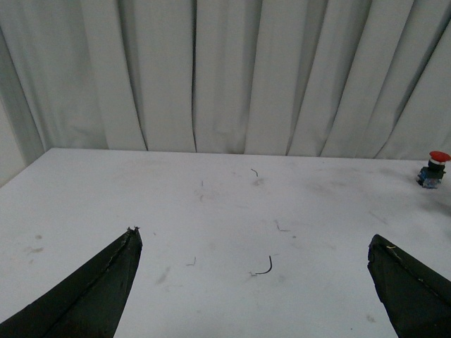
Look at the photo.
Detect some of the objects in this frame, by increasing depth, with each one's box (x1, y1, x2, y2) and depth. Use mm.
- red emergency stop button: [429, 151, 451, 163], 575 mm
- gray curtain: [0, 0, 451, 163], 575 mm

